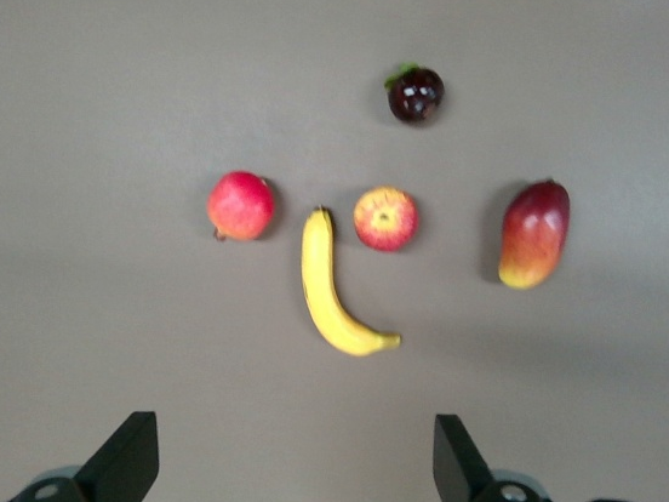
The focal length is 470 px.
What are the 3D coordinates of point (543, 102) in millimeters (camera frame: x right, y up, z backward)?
(239, 169, -542)

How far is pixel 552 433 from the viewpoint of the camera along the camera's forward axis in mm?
575

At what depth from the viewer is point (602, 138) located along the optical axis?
21.20 inches

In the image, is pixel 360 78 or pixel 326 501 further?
pixel 326 501

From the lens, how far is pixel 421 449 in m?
0.597

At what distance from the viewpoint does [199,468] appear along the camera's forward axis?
0.634 metres

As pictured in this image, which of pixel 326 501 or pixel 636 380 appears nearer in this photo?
pixel 636 380

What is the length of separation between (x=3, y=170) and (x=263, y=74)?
380 mm

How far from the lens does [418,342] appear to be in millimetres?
585

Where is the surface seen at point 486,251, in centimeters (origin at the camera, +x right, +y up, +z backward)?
(18.2, -0.1, -56.5)

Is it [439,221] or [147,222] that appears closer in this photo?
[439,221]

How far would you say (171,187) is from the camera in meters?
0.600

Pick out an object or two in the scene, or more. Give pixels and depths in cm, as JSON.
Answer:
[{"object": "dark round fruit", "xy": [415, 95], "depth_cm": 50.5}, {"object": "red-orange mango", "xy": [535, 233], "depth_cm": 50.1}, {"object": "plain red round fruit", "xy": [241, 204], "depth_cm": 52.1}]

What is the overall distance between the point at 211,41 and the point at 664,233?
1.904 ft

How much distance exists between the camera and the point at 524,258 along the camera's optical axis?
0.511 m

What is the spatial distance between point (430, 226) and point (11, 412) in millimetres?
644

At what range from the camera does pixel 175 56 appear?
583 millimetres

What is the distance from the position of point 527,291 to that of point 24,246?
2.167ft
